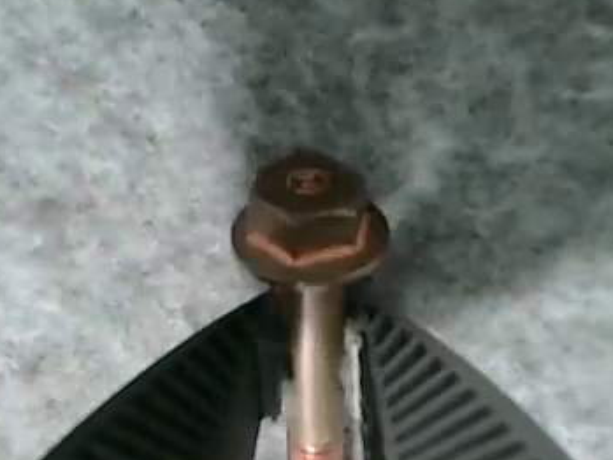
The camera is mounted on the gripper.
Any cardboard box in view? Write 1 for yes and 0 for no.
0
Find the copper flange bolt and give the pixel. Don't guess: give skip if it isn't shown.
(315,244)
